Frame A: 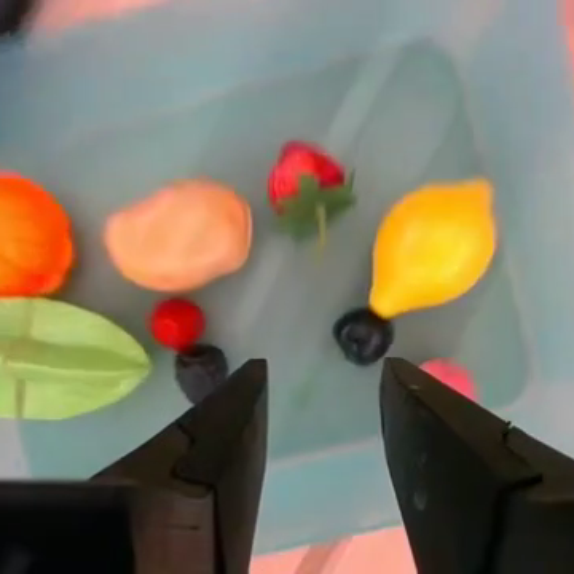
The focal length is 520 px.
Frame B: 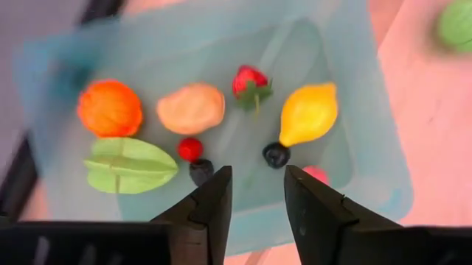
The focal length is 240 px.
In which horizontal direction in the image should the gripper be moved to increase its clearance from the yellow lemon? left
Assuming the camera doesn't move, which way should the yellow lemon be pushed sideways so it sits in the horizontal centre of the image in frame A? left
